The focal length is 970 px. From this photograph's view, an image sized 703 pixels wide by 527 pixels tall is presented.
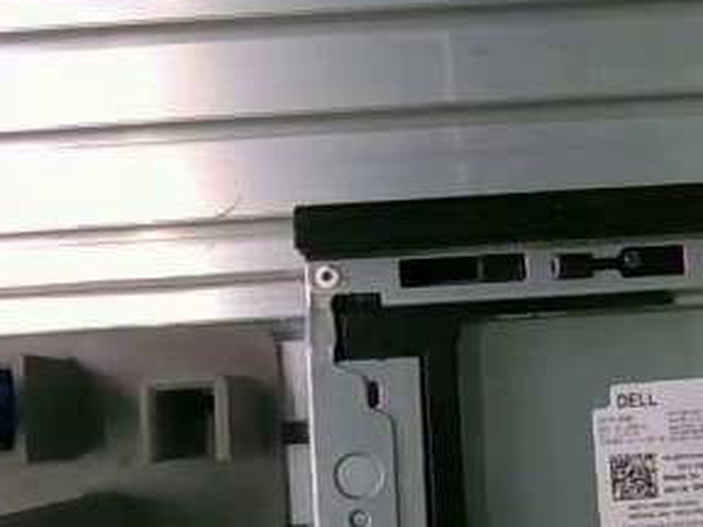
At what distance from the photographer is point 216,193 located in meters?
0.387

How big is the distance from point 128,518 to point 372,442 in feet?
0.666

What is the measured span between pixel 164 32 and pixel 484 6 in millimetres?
125

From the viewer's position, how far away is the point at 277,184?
1.264 ft

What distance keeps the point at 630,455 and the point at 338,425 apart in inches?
2.53

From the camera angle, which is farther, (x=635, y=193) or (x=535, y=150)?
(x=535, y=150)

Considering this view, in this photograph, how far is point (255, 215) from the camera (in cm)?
38.4

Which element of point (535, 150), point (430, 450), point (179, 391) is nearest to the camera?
point (430, 450)

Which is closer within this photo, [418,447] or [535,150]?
[418,447]

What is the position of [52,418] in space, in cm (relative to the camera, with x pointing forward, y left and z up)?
(35.6, 10.6, -5.6)

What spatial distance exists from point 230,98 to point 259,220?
4.9 centimetres

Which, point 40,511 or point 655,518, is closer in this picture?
point 655,518

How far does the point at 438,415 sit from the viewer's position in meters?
0.197

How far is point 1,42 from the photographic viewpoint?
0.406 metres

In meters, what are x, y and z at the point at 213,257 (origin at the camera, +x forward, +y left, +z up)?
(0.384, 0.052, 0.002)

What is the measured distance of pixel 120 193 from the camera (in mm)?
392

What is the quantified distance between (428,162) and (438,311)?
18.3 cm

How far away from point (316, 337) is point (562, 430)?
57 mm

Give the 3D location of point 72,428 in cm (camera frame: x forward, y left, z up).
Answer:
(36.8, 10.3, -6.2)

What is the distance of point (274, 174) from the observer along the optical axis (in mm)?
386

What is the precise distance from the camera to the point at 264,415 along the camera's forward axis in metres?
0.367

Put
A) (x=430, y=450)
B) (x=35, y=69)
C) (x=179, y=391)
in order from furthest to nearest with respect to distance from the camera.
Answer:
(x=35, y=69) → (x=179, y=391) → (x=430, y=450)

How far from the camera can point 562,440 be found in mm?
205
